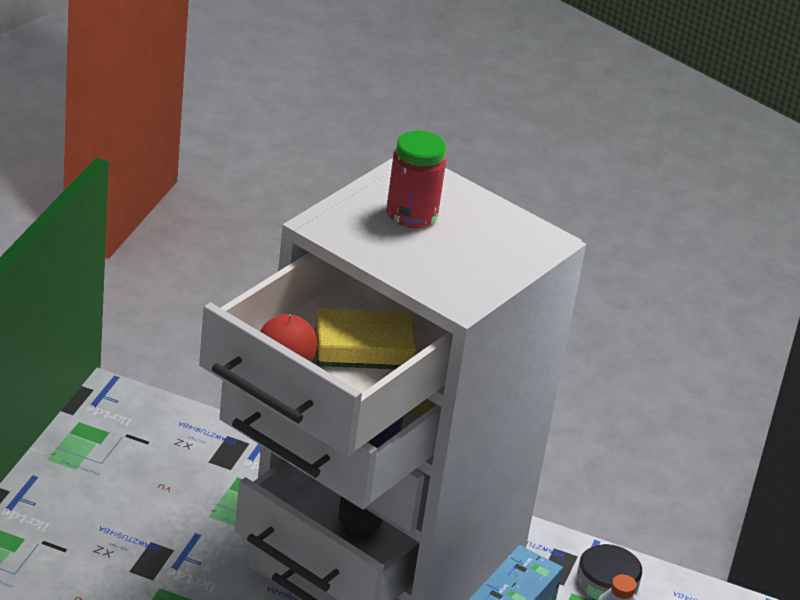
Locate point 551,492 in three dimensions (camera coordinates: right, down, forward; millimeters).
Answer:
(304, 386, 4538)

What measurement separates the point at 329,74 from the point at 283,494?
2959mm

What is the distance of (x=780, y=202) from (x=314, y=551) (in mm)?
2966

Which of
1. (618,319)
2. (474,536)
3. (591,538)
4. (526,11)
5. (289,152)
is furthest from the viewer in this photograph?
(526,11)

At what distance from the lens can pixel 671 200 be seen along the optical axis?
543.3cm

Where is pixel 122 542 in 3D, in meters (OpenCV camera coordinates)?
(-0.366, 0.320, 2.979)

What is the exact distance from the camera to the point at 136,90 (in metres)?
4.837

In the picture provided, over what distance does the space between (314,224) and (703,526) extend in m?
2.061

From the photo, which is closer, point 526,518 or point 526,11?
point 526,518

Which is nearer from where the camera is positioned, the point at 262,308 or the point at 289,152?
the point at 262,308

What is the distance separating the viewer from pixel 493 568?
9.555 feet

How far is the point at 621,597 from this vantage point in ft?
9.288

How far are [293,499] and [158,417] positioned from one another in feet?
1.210

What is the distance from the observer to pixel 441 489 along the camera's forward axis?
266.4 cm

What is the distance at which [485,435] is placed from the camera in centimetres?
269.6

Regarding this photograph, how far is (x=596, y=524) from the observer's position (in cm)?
447.7

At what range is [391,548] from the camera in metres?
2.842
